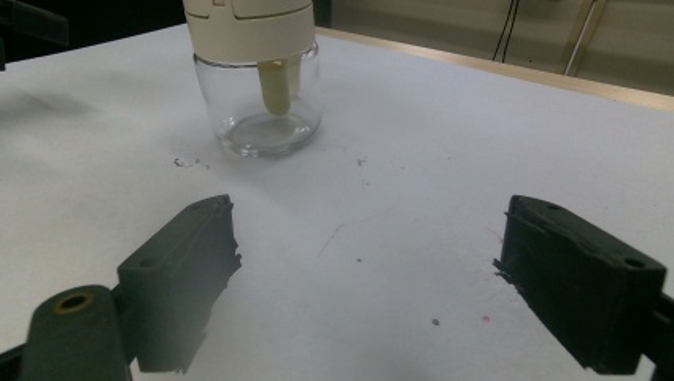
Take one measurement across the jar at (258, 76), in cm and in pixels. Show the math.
True span ≈ 8.0 cm
Endpoints: (197, 79), (318, 75)
Span in the image = √((318 - 197)² + (79 - 75)²) = 121 px
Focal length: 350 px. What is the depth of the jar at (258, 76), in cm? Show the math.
Depth = focal length × true span / span in the image = 350 × 8.0 / 121 = 23.1 cm
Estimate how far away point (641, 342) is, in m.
0.07
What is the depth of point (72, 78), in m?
0.39
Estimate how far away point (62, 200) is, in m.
0.22
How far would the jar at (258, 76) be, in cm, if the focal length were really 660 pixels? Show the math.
Depth = focal length × true span / span in the image = 660 × 8.0 / 121 = 43.6 cm
